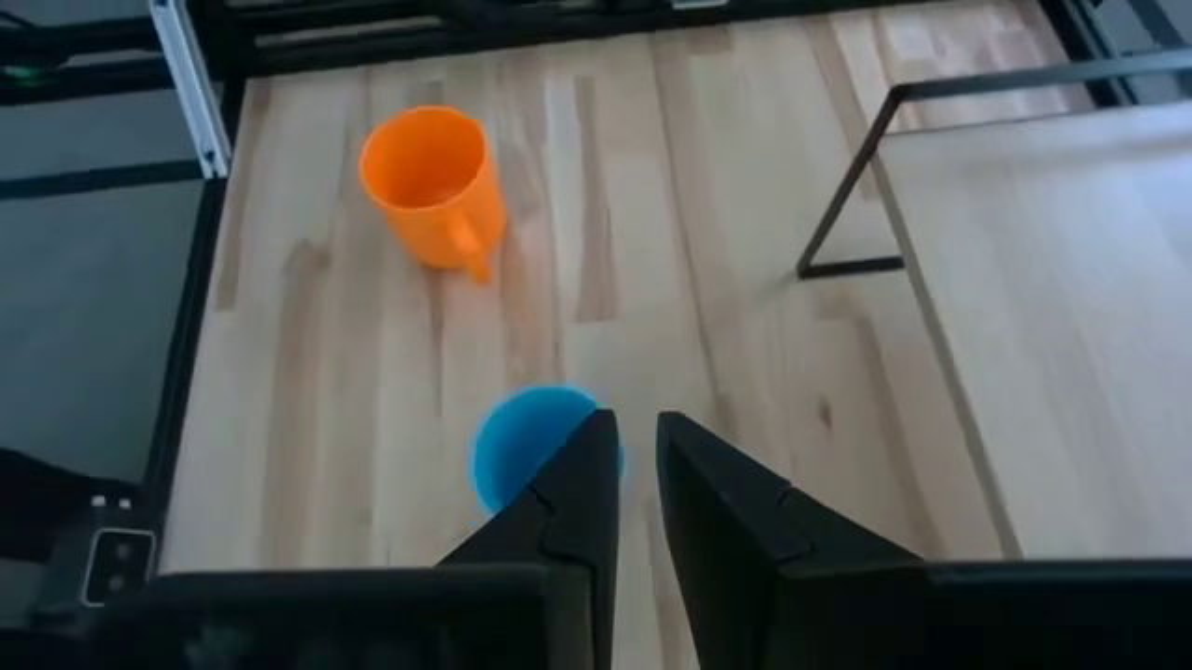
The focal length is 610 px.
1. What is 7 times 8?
7 times 8 is 56.
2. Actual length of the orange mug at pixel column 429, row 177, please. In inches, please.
4.5
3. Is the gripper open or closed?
The gripper is slightly open, with a narrow gap between its fingers.
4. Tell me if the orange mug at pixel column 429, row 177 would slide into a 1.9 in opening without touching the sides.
no
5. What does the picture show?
A black gripper is above a light wooden surface with an orange mug and a blue cup on it, beside a raised wooden panel with a dark metal frame.
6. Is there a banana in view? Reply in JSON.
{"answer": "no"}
